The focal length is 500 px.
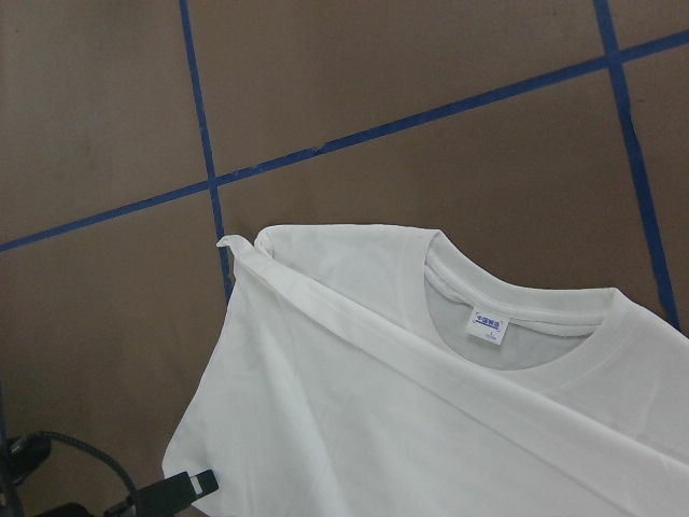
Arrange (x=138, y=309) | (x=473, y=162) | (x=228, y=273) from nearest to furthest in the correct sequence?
(x=473, y=162)
(x=228, y=273)
(x=138, y=309)

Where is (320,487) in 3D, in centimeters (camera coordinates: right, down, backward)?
(-2.4, 21.9, -47.3)

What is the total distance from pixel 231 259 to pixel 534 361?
312mm

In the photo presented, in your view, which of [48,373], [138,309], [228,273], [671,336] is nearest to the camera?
[671,336]

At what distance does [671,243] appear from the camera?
0.376 metres

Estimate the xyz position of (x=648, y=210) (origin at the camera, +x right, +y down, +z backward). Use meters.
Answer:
(0.232, -0.036, -0.382)

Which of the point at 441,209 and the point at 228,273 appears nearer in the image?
the point at 441,209

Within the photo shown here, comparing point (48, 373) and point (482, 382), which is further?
point (48, 373)

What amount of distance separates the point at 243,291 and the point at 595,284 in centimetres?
32.7

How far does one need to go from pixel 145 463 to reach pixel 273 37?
48.7cm

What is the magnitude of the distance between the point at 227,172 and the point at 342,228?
0.150m

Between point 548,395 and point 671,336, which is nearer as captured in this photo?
point 671,336

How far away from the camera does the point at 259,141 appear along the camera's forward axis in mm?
517

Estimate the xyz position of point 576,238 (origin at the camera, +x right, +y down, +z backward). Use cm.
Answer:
(18.5, -1.5, -40.0)

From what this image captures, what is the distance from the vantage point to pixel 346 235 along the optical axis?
473mm

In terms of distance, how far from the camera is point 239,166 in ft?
1.725

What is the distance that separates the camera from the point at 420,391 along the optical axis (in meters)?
0.442

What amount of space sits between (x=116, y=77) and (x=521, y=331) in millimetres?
538

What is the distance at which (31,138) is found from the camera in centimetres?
65.3

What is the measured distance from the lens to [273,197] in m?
0.509

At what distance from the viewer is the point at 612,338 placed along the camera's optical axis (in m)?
0.385

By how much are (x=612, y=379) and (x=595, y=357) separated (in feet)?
0.066

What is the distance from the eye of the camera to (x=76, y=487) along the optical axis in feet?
1.970
